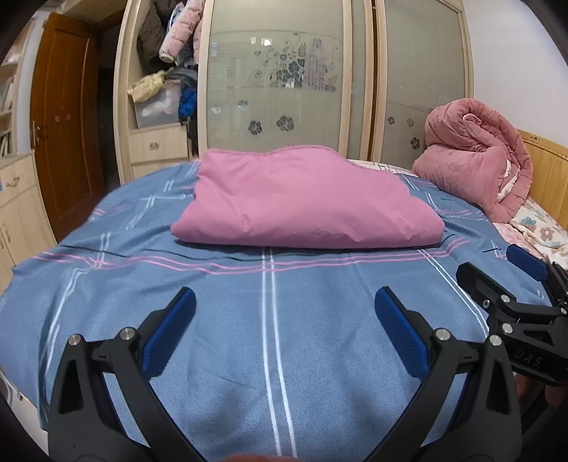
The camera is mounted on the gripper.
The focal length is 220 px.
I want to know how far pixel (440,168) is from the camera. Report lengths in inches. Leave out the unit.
31.9

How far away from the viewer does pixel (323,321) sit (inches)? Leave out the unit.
9.6

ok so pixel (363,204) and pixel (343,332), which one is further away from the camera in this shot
pixel (363,204)

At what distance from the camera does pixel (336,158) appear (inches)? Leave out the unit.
19.6

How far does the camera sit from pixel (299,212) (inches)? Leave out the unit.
14.2

